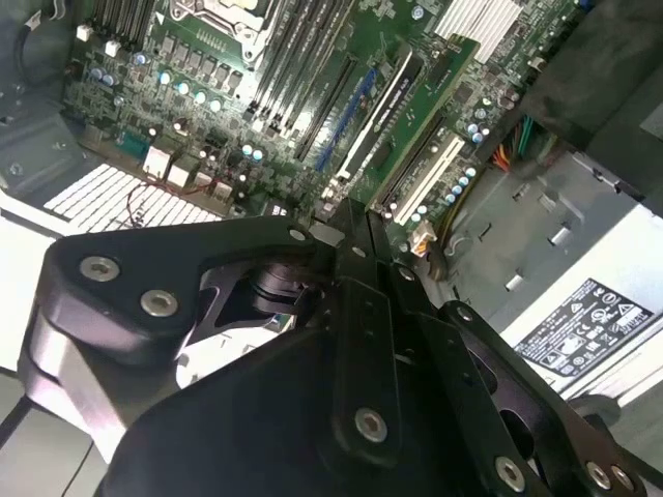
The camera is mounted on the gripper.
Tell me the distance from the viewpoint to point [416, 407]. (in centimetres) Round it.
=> 8
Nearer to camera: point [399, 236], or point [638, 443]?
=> point [399, 236]
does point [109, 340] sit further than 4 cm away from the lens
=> Yes.
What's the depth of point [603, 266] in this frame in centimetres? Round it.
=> 22
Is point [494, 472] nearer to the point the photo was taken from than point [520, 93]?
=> Yes.
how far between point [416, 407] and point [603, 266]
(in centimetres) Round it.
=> 19
